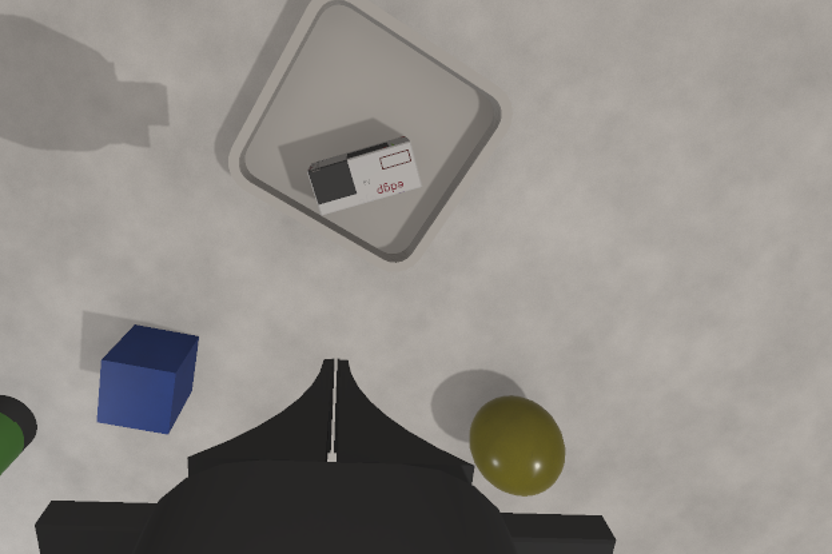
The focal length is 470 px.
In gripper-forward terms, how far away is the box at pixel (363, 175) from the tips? about 0.144 meters
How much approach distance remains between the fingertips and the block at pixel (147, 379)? about 0.132 meters
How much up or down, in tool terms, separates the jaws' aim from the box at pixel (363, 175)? 0.035 meters up
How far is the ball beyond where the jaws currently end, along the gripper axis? about 0.119 meters
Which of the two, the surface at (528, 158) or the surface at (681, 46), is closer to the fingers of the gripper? the surface at (528, 158)
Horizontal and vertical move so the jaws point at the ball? 0.111 meters right and 0.134 meters down
